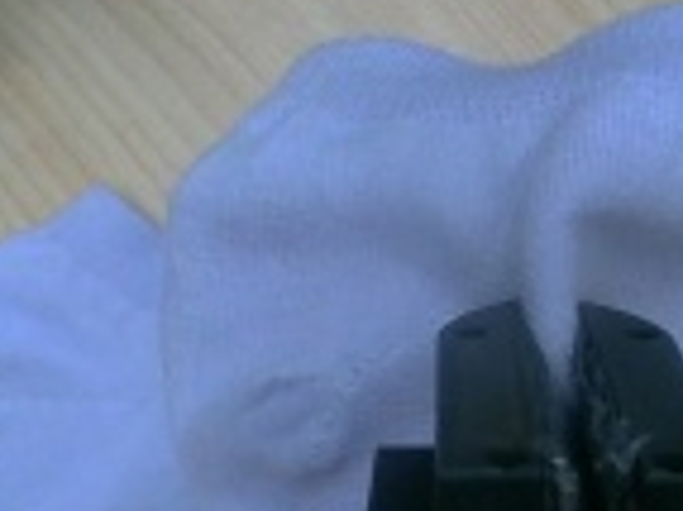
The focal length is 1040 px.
camera-to-spot at pixel (632, 64) distance ... 103 millimetres
lens-to-spot at pixel (651, 198) distance ... 100 millimetres
range the spot at pixel (394, 327) to the spot at pixel (651, 198) ... 40 millimetres
which farther the spot at pixel (164, 145) vs the spot at pixel (585, 403) ... the spot at pixel (164, 145)
deeper object, the spot at pixel (394, 327) vs the spot at pixel (207, 50) ... the spot at pixel (207, 50)
